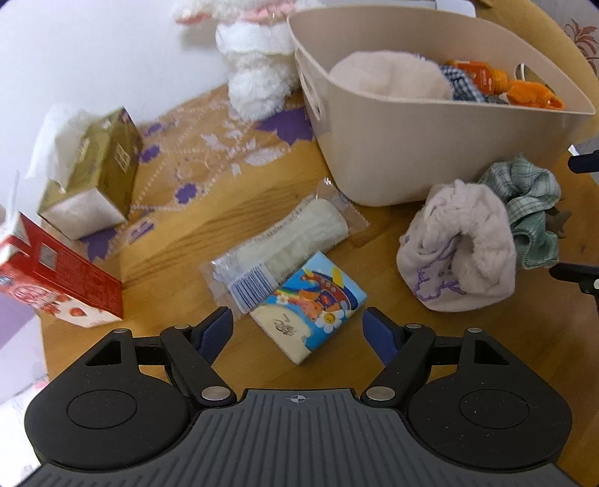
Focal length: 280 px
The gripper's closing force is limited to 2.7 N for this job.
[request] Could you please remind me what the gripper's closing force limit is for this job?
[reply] The gripper's closing force limit is 2.7 N.
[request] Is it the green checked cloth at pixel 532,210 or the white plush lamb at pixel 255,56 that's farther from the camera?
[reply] the white plush lamb
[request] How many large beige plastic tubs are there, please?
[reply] Just one.
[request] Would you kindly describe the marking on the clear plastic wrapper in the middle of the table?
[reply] The wrapper has a barcode printed near one end.
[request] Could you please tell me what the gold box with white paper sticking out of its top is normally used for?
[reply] It is normally used for holding and dispensing tissues.
